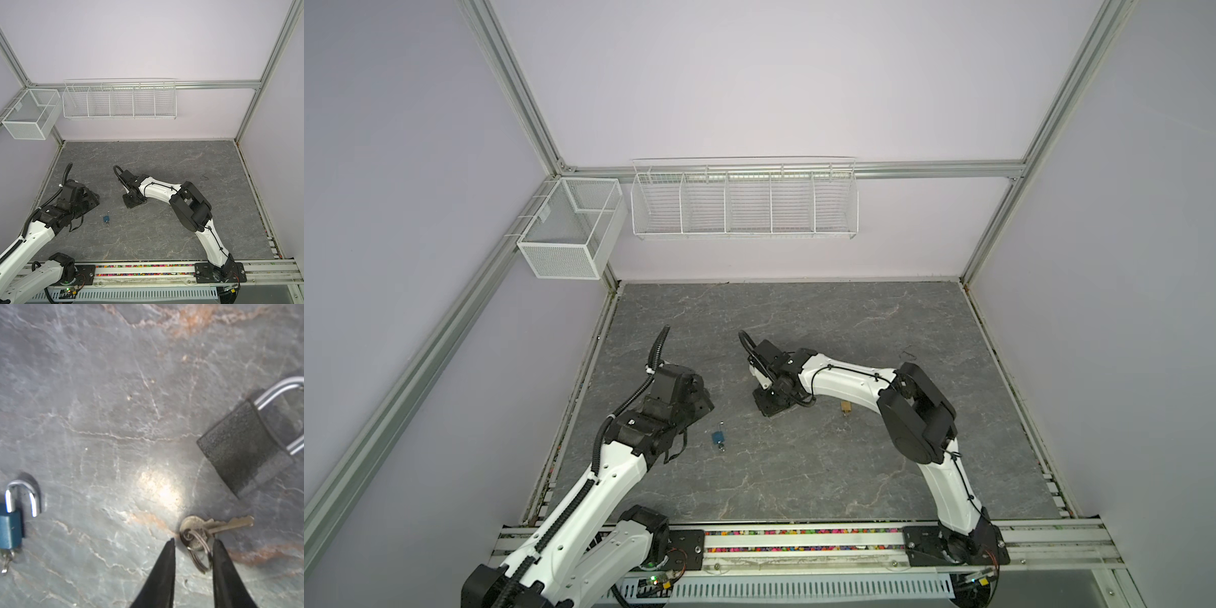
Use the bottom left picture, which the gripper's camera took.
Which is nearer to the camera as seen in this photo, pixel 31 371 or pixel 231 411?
pixel 231 411

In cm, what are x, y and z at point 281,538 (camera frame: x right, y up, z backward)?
(6.5, -3.9, -7.6)

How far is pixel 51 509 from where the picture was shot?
0.455ft

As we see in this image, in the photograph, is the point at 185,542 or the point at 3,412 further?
the point at 3,412

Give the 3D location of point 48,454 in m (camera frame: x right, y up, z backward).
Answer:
(-0.062, 0.001, -0.128)

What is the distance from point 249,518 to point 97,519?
9.3 centimetres

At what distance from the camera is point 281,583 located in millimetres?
81

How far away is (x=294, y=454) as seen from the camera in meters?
0.07

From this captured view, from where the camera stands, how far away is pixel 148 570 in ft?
0.38

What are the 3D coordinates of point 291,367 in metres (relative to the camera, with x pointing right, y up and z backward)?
(0.058, 0.035, -0.060)

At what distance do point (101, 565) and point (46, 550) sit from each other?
0.04 meters

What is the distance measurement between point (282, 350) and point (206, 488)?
2.66 inches

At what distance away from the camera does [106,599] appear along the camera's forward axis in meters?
0.14

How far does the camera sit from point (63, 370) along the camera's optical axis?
0.11 meters

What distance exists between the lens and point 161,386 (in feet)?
0.28

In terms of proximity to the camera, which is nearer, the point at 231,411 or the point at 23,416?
the point at 231,411

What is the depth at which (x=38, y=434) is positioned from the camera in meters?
0.13

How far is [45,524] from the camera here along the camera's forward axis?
14.4cm

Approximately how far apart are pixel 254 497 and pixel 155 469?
53mm

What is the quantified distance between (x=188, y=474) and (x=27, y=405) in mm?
105

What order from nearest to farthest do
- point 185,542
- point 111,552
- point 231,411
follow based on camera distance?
point 231,411 → point 185,542 → point 111,552

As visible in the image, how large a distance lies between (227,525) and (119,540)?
6.9 centimetres

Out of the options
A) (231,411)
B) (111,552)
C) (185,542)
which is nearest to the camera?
(231,411)
